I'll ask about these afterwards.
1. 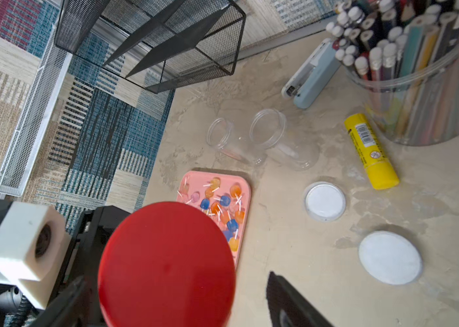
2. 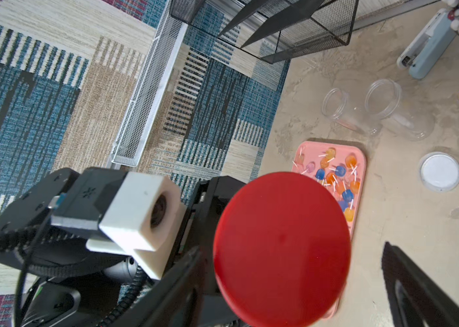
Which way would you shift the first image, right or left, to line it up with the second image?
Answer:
Right.
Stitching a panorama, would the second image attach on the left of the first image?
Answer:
Yes.
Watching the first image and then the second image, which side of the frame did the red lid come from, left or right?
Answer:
Left.
